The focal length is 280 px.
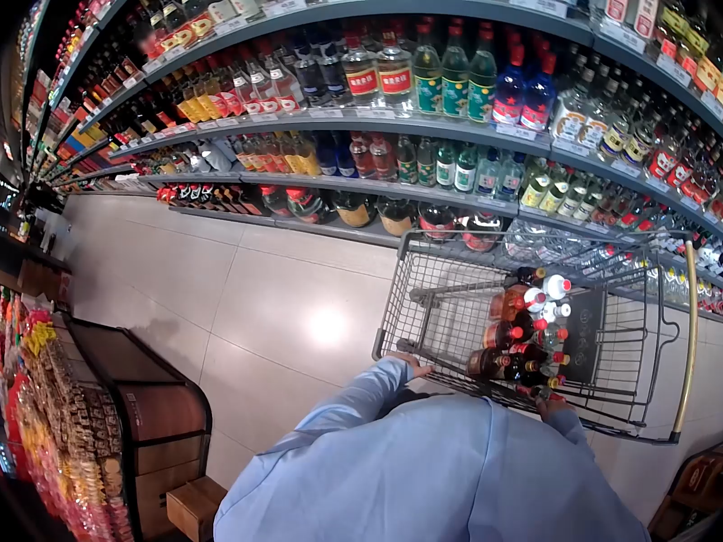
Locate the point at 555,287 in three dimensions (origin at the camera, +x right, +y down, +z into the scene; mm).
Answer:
(569, 49, 670)

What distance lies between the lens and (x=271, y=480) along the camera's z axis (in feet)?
0.533

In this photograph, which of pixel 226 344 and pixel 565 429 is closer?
pixel 565 429

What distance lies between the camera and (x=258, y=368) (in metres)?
1.405

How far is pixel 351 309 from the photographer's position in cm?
142.1

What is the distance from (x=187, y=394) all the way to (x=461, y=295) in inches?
61.29

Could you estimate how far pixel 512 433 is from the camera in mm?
222

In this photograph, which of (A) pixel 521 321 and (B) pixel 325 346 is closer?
(A) pixel 521 321

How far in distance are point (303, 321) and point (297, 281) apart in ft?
0.713

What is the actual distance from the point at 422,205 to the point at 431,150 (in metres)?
0.338

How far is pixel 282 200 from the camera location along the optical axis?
1338mm

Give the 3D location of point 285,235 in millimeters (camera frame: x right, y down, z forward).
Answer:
(-447, -209, 1576)

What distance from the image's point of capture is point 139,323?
1.638m

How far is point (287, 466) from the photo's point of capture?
0.175 m

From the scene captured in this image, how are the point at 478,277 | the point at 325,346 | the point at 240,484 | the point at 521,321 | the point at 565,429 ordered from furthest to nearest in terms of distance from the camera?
the point at 325,346 > the point at 478,277 > the point at 521,321 > the point at 565,429 > the point at 240,484

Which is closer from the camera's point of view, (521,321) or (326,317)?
(521,321)

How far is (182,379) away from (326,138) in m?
1.606

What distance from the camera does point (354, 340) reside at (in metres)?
1.400

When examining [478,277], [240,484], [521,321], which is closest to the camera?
[240,484]

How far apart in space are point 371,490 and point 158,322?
204.9 centimetres

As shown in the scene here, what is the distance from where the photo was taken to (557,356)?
22.18 inches

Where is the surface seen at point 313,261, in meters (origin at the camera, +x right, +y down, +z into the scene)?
(-0.261, -0.050, 1.505)

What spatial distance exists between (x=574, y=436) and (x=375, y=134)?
954mm
